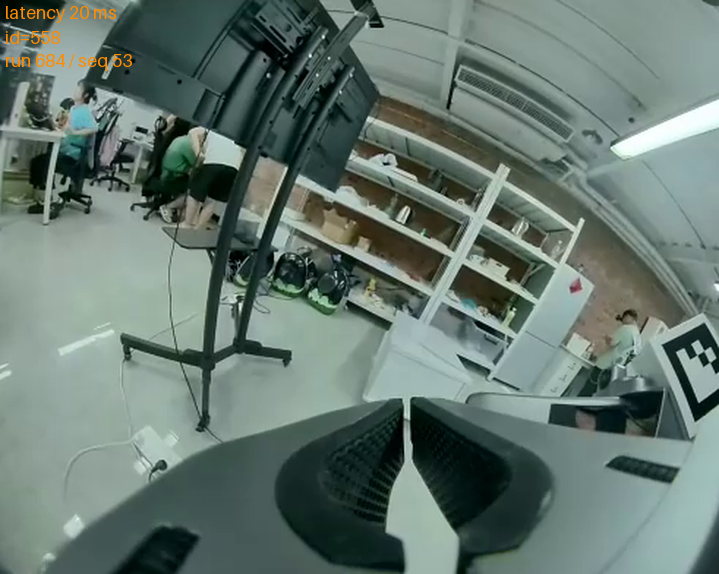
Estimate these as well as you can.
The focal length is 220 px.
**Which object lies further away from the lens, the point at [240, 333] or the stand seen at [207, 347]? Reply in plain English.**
The point at [240, 333].

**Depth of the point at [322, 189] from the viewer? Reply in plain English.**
Estimated at 217 centimeters.

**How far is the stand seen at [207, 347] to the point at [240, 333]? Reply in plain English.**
Roughly 20 centimeters in a straight line.

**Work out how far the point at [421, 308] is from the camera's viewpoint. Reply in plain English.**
Around 267 centimeters.

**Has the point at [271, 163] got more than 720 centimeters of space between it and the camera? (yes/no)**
No

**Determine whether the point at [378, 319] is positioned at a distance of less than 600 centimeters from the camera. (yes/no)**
Yes

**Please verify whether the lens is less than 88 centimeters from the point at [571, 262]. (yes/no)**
No

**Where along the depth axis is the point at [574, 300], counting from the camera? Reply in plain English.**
Looks like 171 centimeters.

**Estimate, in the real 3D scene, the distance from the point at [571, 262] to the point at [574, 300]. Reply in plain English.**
Around 83 centimeters.

